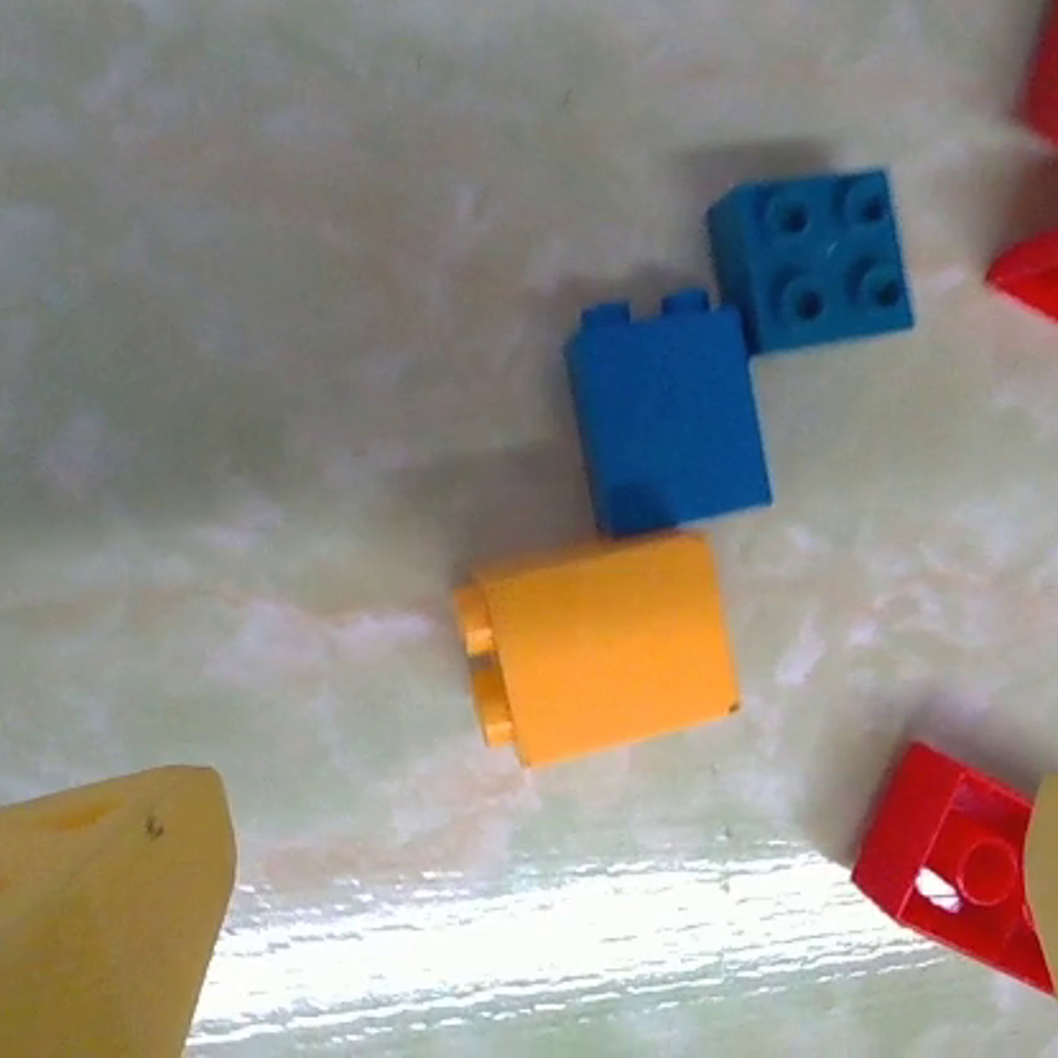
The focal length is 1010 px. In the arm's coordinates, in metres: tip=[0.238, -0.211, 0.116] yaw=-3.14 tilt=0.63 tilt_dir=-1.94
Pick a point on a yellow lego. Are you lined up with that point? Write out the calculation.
Yellow lego: at (597, 643)
Where the gripper would land if it went straight down: (522, 657)
Error right in the picture ≈ 0.012 m
Error up in the picture ≈ 0.002 m
Picture right, in the arm's axes = (cos(yaw), sin(yaw)) = (cos(-3.14), sin(-3.14)) = (-1.000, -0.002)
Picture up, in the arm's axes = (-sin(yaw), cos(yaw)) = (0.002, -1.000)
Move = error right * picture right + error up * picture up = 0.012 * (-1.000, -0.002) + 0.002 * (0.002, -1.000) = (-0.012, -0.002) m
New position = tip + move = (0.238, -0.211) + (-0.012, -0.002) = (0.226, -0.213) m
Distance to move = sqrt((-0.012)^2 + (-0.002)^2) = 0.012 m
Lined up (within 0.02 m)? 0.012 < 0.02, so yes
